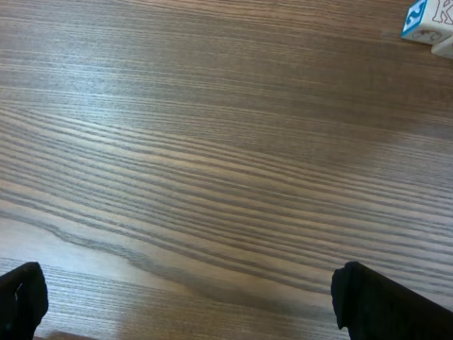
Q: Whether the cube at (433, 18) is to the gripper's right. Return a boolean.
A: true
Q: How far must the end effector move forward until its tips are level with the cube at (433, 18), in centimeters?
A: approx. 20.9 centimeters
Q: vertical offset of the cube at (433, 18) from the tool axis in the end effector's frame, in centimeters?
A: 7.5 centimeters up
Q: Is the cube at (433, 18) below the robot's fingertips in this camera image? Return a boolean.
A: false
